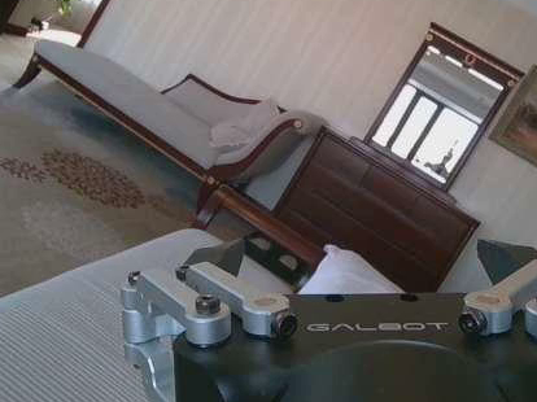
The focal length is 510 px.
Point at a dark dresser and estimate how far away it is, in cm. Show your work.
Pixel: (353, 200)
Edge pixels: (299, 169), (453, 262)
Apparent size = sqrt((453 - 299)^2 + (262 - 169)^2) = 180 px
Actual size: about 113.1 cm
Depth = focal length * actual size / apparent size = 510 * 113.1 / 180 = 320.4 cm
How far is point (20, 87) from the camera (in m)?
3.373
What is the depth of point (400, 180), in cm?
322.7
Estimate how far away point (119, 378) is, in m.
0.912
